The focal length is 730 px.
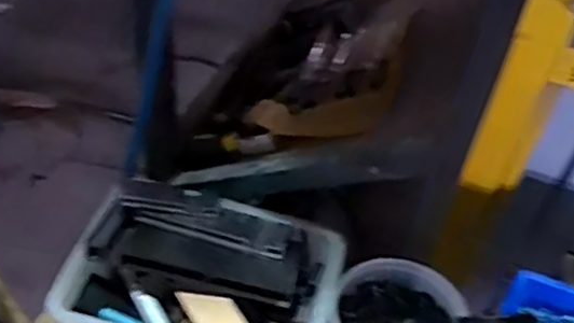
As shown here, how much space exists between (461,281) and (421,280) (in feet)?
0.738

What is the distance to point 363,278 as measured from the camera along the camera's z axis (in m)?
0.658

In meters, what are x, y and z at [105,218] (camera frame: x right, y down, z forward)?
(-0.170, 0.053, 0.675)

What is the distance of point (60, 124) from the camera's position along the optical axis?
2019 mm

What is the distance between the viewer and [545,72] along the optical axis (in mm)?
681

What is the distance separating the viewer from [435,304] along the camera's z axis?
65.2 cm

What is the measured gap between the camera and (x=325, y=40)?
84.9 centimetres

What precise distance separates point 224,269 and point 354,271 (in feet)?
0.383

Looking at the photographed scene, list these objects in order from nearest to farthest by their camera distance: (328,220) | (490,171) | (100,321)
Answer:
(100,321)
(490,171)
(328,220)

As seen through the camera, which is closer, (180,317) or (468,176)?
(180,317)

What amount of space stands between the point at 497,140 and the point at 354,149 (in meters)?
0.180

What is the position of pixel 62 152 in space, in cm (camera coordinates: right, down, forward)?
(-63.5, -2.6, 204.1)

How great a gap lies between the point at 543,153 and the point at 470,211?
0.353 feet

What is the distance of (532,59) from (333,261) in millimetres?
258

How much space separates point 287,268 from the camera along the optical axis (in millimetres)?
650

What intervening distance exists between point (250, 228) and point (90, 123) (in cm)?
150.5

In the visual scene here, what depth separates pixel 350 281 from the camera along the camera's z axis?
0.654 m

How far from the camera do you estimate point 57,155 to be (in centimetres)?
203.6

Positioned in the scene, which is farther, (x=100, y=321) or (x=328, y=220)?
(x=328, y=220)

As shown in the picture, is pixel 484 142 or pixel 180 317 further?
pixel 484 142

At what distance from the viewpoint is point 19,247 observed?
203.0 centimetres

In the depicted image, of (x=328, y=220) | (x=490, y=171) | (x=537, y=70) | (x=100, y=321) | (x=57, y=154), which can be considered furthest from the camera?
(x=57, y=154)

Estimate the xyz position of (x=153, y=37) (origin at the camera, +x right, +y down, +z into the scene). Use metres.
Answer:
(-0.112, -0.104, 0.613)
